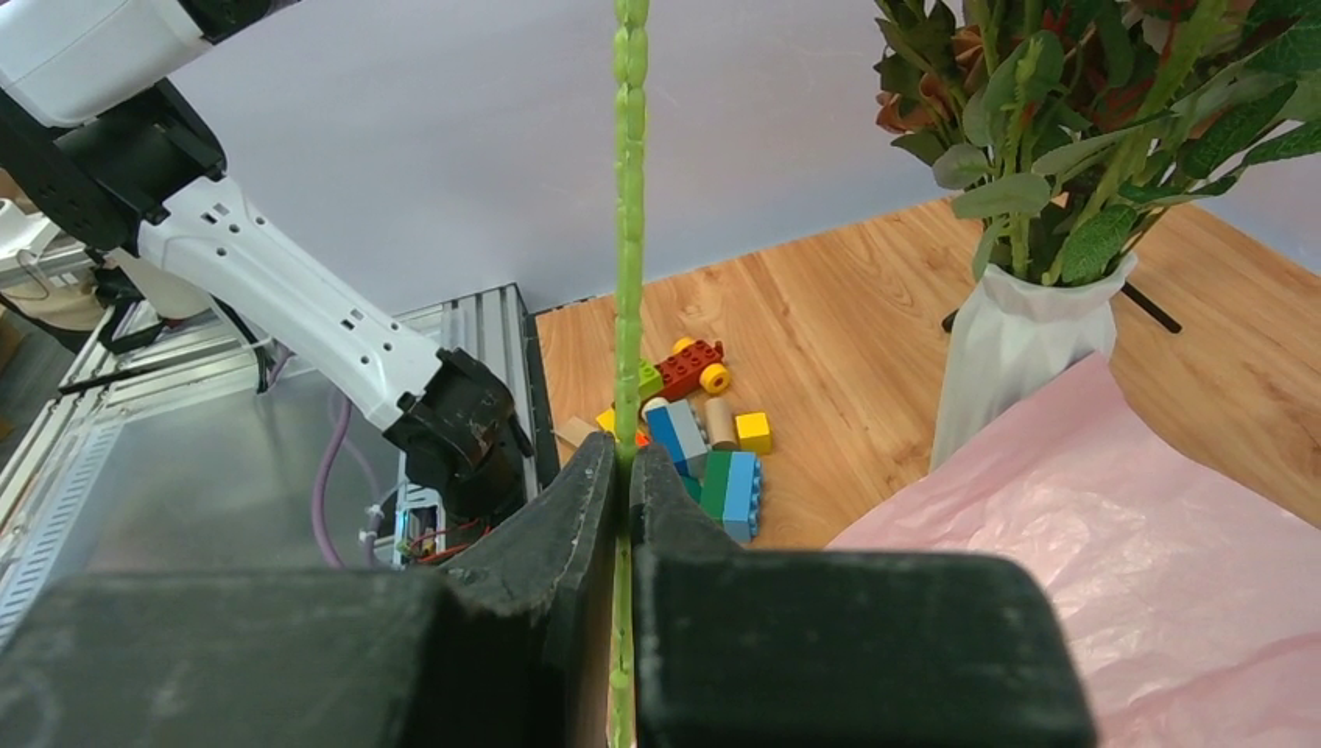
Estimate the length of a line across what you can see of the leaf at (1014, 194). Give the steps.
Actual size ≈ 3.5 cm
Edges: (955, 199), (1051, 192)
Size in pixels = √((1051 − 955)² + (199 − 192)²) = 96 px
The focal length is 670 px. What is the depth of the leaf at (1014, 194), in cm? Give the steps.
Depth = focal length × actual size / size in pixels = 670 × 3.5 / 96 = 24.4 cm
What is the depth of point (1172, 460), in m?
0.36
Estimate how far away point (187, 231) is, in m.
0.41
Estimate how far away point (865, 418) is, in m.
0.58
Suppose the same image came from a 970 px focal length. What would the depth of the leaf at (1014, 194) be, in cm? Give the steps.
Depth = focal length × actual size / size in pixels = 970 × 3.5 / 96 = 35.4 cm
